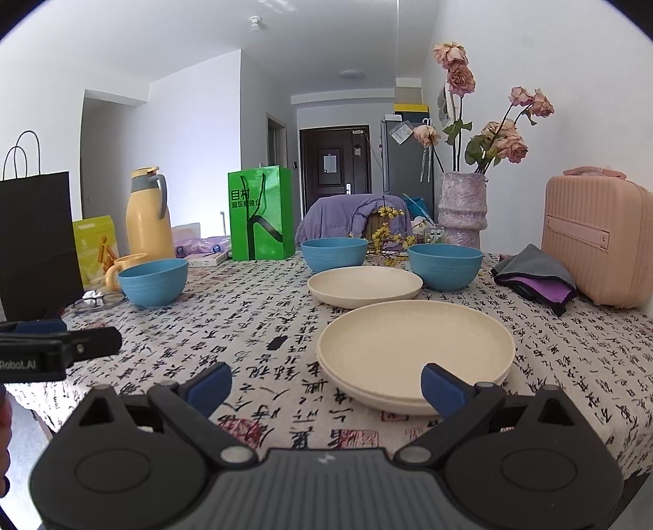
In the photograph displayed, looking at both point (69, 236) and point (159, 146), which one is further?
point (159, 146)

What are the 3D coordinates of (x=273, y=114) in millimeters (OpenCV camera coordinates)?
(-733, -2445, 3559)

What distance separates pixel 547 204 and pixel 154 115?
12.891 ft

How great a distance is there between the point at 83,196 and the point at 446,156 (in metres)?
4.76

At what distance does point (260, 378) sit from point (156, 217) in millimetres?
670

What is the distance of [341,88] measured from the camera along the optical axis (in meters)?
3.87

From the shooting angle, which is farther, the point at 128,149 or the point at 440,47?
the point at 128,149

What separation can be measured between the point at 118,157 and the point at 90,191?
0.78 m

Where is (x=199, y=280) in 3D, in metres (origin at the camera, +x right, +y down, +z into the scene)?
(-0.300, -0.034, 0.670)

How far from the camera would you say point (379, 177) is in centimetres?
469.4

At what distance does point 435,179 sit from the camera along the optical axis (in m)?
2.90

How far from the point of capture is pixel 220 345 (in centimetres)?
36.0

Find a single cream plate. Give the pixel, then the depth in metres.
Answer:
[365,284], 0.570 metres

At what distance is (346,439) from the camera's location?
0.675ft

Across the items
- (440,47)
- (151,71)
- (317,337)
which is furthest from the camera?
(151,71)

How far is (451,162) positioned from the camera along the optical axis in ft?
7.13

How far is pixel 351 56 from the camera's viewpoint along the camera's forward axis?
2.77 meters

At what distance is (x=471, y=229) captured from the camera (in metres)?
0.70
